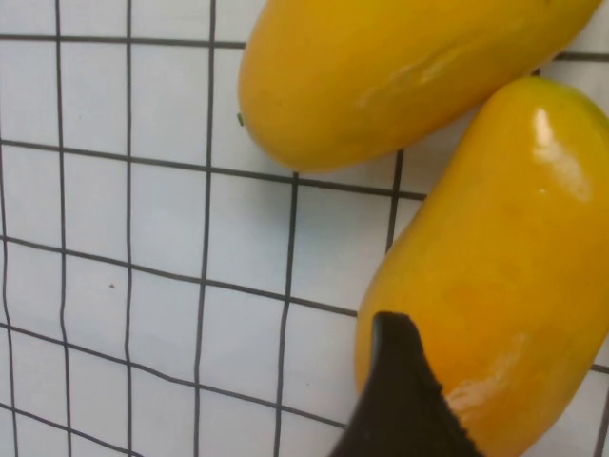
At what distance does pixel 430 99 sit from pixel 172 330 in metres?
0.179

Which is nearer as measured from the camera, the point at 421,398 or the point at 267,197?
the point at 421,398

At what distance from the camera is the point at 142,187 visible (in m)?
0.267

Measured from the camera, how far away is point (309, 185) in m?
0.227

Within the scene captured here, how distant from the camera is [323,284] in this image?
0.237m

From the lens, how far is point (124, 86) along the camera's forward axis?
0.844 feet

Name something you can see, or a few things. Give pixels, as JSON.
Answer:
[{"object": "orange mango", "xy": [514, 268]}]

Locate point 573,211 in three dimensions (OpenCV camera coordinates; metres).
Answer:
(0.064, -0.006, 0.136)

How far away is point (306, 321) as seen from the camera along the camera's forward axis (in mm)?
244

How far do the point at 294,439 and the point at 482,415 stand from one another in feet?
0.441

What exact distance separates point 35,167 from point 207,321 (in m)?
0.120

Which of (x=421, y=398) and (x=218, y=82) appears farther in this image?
(x=218, y=82)

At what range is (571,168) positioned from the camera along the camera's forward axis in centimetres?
13.7

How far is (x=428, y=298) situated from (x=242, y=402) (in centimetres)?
14.9

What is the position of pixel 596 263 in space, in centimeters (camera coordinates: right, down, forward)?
(7.0, 0.6, 13.7)

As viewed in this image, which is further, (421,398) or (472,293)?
(472,293)

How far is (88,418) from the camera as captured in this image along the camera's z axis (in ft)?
1.050

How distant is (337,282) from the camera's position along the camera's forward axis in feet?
0.767
